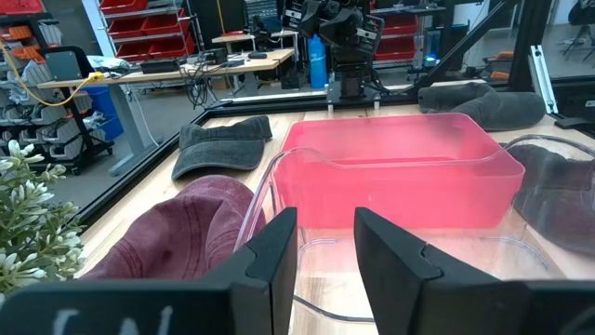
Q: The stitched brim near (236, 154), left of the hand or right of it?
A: Confirmed: left.
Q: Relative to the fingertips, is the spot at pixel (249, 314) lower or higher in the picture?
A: In the picture, the spot at pixel (249, 314) appears lower than the fingertips.
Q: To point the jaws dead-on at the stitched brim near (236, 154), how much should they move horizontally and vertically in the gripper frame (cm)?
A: Move the gripper 11.6 cm left and 9.0 cm down.
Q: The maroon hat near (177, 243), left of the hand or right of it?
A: Confirmed: left.
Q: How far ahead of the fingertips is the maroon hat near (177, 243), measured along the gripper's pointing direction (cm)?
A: Around 16.2 cm forward.
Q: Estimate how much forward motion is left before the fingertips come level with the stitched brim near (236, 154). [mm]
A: Still 380 mm.
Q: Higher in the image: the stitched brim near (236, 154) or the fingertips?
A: In the image, the stitched brim near (236, 154) appears higher than the fingertips.
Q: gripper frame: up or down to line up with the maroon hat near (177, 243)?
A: For pointing at the maroon hat near (177, 243), the required vertical shift in the gripper's frame is down.
